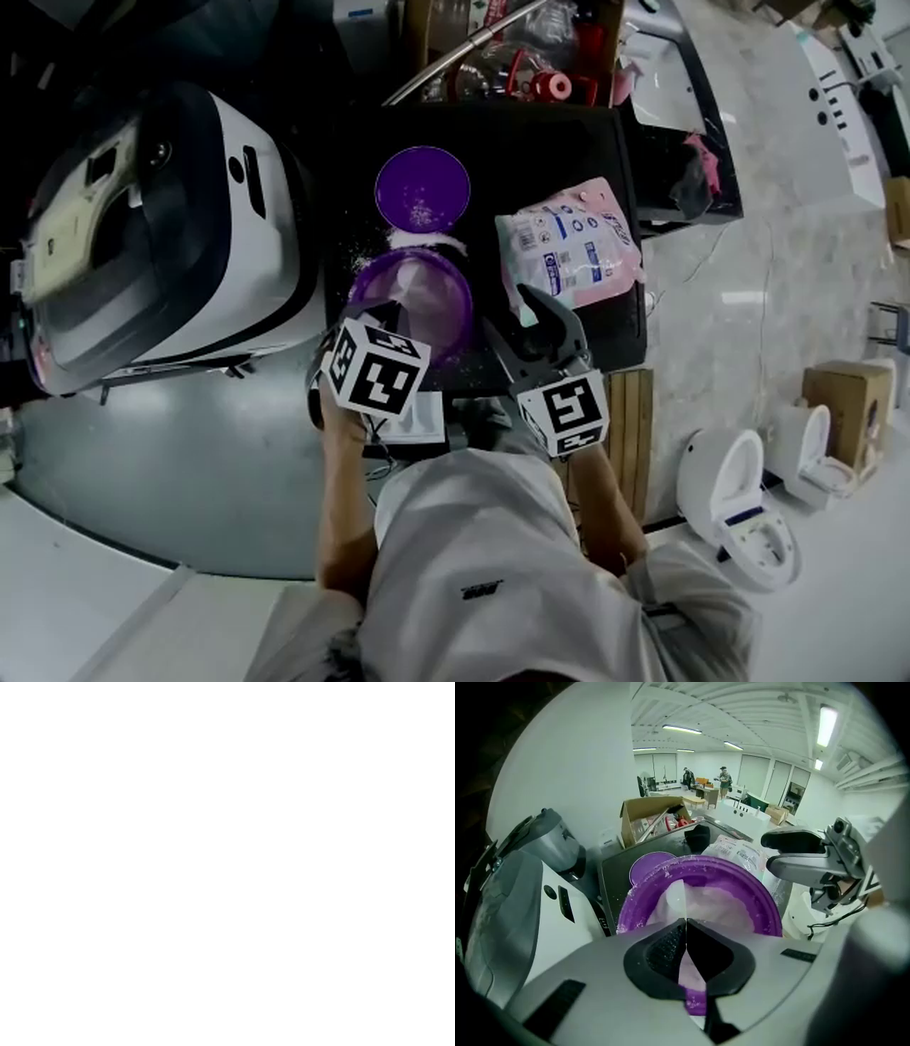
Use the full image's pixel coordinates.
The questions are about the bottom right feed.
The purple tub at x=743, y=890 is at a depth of 137 mm.
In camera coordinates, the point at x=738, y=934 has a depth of 68 mm.
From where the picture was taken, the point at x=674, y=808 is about 946 mm away.
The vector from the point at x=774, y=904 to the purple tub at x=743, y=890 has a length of 46 mm.
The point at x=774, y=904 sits 97 mm from the camera.
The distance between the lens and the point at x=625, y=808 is 634 mm.
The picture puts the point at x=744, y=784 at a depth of 4012 mm.
